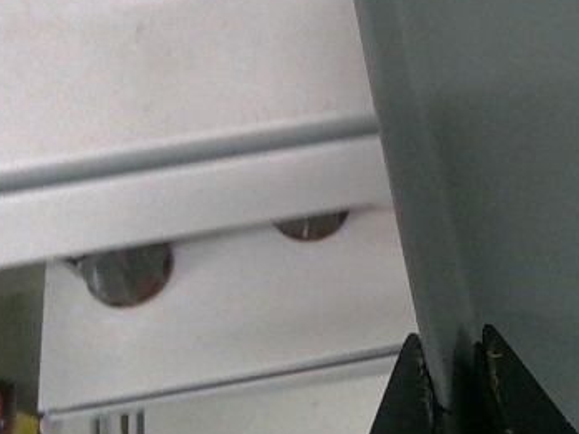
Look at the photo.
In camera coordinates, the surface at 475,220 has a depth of 0.109 m.
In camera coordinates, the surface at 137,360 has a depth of 0.518 m.
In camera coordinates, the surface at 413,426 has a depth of 0.076 m.
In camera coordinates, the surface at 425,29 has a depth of 0.124 m.
